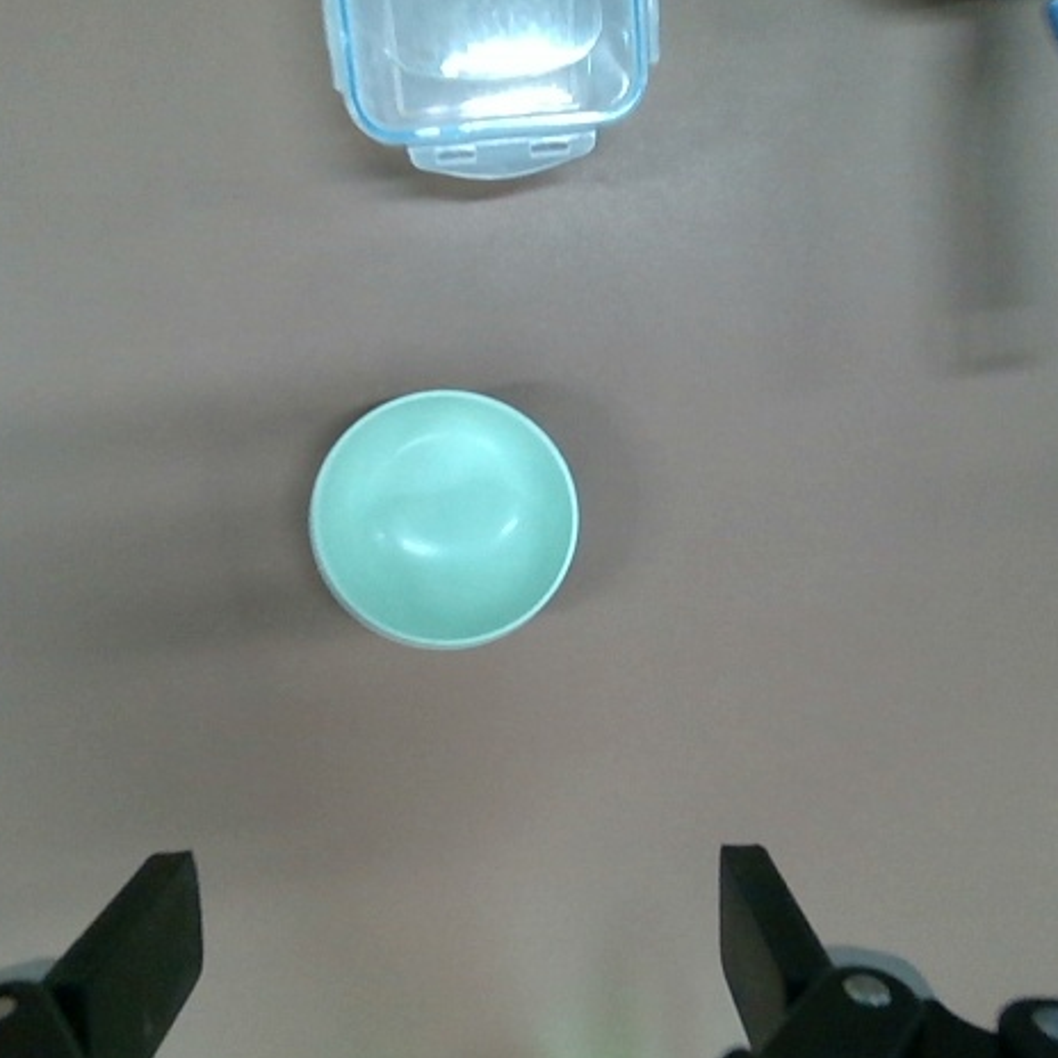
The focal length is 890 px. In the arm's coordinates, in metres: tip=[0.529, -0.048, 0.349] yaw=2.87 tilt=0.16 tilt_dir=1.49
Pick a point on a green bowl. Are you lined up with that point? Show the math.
Green bowl: pixel (445, 502)
Where the gripper would land: (473, 487)
Gap right in the picture ≈ -0.016 m
Gap up in the picture ≈ -0.007 m
Picture right, in the arm's axes = (cos(yaw), sin(yaw)) = (cos(2.87), sin(2.87)) = (-0.963, 0.268)
Picture up, in the arm's axes = (-sin(yaw), cos(yaw)) = (-0.268, -0.963)
Move = gap right × picture right + gap up × picture up = -0.016 × (-0.963, 0.268) + (-0.007) × (-0.268, -0.963) = (0.017, 0.002) m
Target = tip + move = (0.529, -0.048) + (0.017, 0.002) = (0.546, -0.046) m
Length of the move = √(0.017² + 0.002²) = 0.017 m
Lined up (within 0.02 m)? 0.017 < 0.02, so yes
